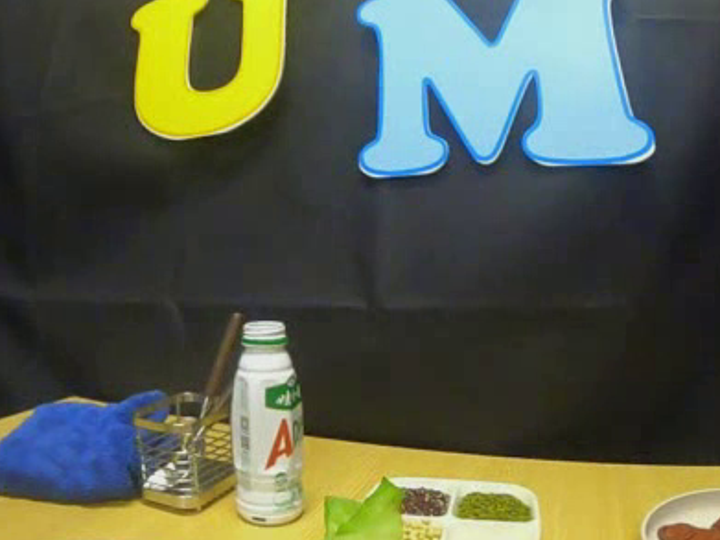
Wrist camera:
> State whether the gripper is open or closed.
The gripper isn't visible in the photo, so its state can't be told.
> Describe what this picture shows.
A wooden table in front of a black backdrop with a yellow letter and a blue letter M holds a blue fuzzy cloth, a wire basket, a white bottle, a green leaf-like item, a white divided dish of small grains or beans, and part of a dish with reddish-brown contents.
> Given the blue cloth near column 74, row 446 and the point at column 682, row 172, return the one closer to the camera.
It's the blue cloth near column 74, row 446.
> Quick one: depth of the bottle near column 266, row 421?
It's about 49.3 centimetres away.
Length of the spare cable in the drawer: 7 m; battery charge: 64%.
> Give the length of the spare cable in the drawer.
7 m
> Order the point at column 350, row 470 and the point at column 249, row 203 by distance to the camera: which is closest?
Pretty sure it's the point at column 350, row 470.
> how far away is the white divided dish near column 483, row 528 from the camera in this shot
I'd estimate 45.7 centimetres.
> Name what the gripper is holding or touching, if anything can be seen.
No gripper is in view, so nothing can be seen being held or touched by it.
